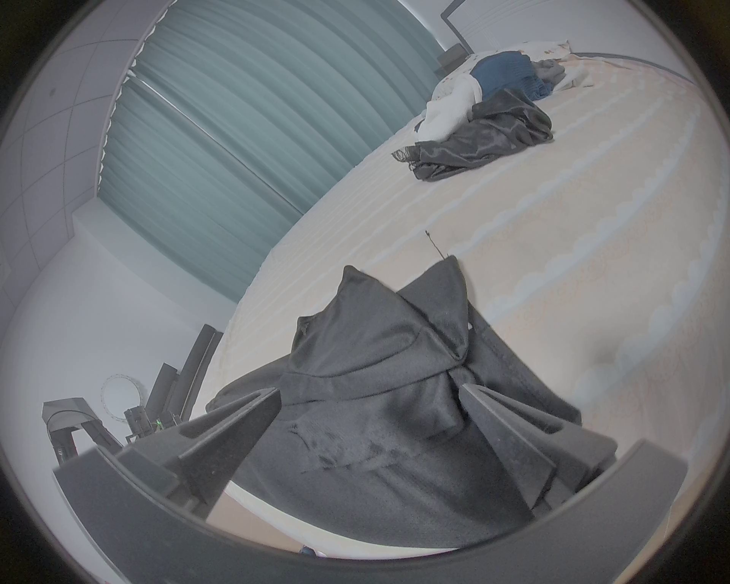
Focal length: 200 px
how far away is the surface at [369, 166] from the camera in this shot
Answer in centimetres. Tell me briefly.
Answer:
I'd estimate 74.4 centimeters.
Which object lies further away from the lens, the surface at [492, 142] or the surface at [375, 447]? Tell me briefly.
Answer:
The surface at [492, 142], by depth.
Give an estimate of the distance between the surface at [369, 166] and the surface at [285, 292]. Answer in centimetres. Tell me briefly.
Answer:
My estimate is 62.8 centimeters.
